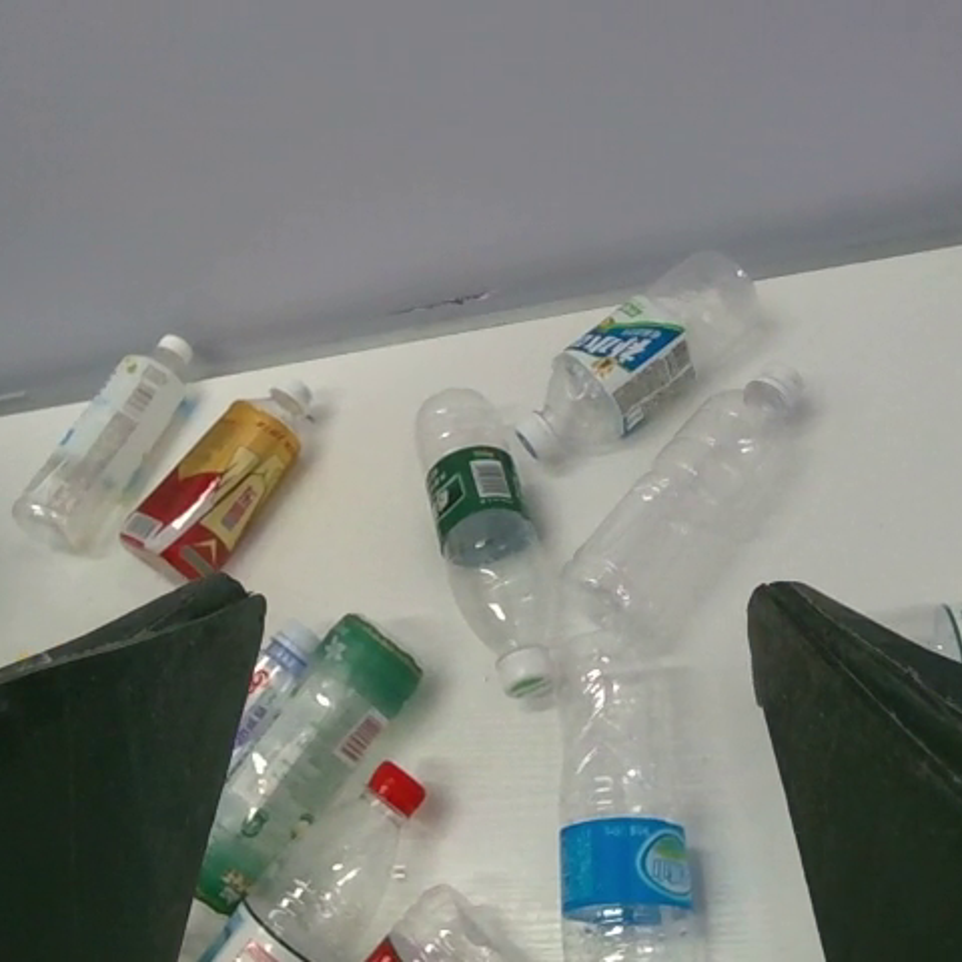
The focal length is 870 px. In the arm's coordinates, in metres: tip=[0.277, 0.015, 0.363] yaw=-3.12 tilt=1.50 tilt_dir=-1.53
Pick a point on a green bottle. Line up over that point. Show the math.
Green bottle: pixel (347, 702)
Where the gripper would land: (717, 919)
Error right in the picture ≈ -0.191 m
Error up in the picture ≈ 0.115 m
Picture right, in the arm's axes = (cos(yaw), sin(yaw)) = (cos(-3.12), sin(-3.12)) = (-1.000, -0.022)
Picture up, in the arm's axes = (-sin(yaw), cos(yaw)) = (0.022, -1.000)
Move = error right × picture right + error up × picture up = -0.191 × (-1.000, -0.022) + 0.115 × (0.022, -1.000) = (0.194, -0.111) m
Goal = tip + move = (0.277, 0.015) + (0.194, -0.111) = (0.471, -0.096) m
Distance to move = √(0.194² + (-0.111)²) = 0.224 m
Lined up before moving (within 0.02 m)? 0.224 ≥ 0.02, so no
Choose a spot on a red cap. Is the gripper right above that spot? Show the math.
Red cap: pixel (393, 786)
Where the gripper would land: (717, 919)
Error right in the picture ≈ -0.164 m
Error up in the picture ≈ 0.068 m
Picture right, in the arm's axes = (cos(yaw), sin(yaw)) = (cos(-3.12), sin(-3.12)) = (-1.000, -0.022)
Picture up, in the arm's axes = (-sin(yaw), cos(yaw)) = (0.022, -1.000)
Move = error right × picture right + error up × picture up = -0.164 × (-1.000, -0.022) + 0.068 × (0.022, -1.000) = (0.165, -0.064) m
Goal = tip + move = (0.277, 0.015) + (0.165, -0.064) = (0.442, -0.049) m
Distance to move = √(0.165² + (-0.064)²) = 0.177 m
Lined up (within 0.02 m)? 0.177 ≥ 0.02, so no
